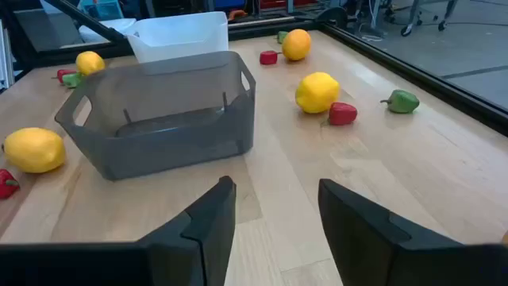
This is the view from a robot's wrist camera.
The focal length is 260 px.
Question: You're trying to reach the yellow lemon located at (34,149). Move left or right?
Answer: Left.

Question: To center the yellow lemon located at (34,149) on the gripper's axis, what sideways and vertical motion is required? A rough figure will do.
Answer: 10 in left, 2 in down.

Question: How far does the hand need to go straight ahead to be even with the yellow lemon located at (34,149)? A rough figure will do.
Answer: 6 in.

